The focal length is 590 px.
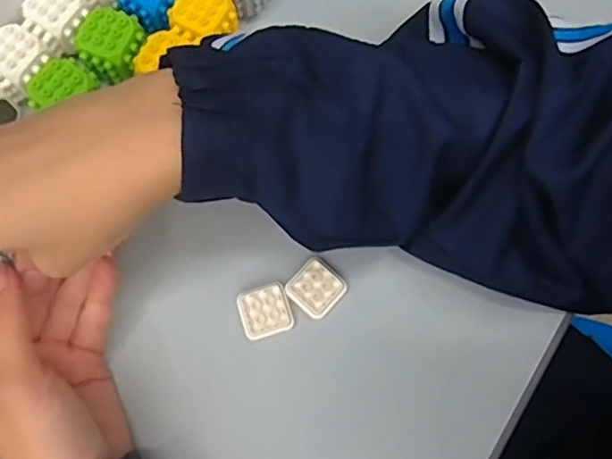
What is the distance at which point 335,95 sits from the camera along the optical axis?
0.237 meters

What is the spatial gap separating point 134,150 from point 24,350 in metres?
0.114

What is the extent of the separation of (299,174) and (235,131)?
3.2 cm

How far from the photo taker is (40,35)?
13.67 inches

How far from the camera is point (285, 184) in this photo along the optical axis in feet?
0.779

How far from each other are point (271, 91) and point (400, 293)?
0.156 meters

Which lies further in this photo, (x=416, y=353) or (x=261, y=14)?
(x=261, y=14)

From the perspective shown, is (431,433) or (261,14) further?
(261,14)

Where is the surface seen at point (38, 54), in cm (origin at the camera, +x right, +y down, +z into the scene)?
(-15.6, -10.3, 34.3)

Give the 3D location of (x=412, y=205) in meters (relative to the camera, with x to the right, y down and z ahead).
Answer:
(0.049, -0.011, 0.272)

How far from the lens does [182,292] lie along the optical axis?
0.337 metres

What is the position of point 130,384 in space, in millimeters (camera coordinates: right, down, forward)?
(-97, 86, 324)

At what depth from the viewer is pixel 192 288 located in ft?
1.108

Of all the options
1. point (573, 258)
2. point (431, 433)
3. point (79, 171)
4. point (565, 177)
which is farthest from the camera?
point (431, 433)

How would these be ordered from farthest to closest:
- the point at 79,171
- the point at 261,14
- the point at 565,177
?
the point at 261,14
the point at 565,177
the point at 79,171

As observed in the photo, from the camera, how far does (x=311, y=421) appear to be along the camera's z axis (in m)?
0.322

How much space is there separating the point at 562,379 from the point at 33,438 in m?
0.350

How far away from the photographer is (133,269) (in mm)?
337

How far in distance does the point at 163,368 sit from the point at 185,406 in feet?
0.081

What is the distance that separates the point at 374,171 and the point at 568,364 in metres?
0.272

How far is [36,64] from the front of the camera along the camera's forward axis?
34.5 cm

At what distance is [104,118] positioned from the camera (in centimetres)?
22.3
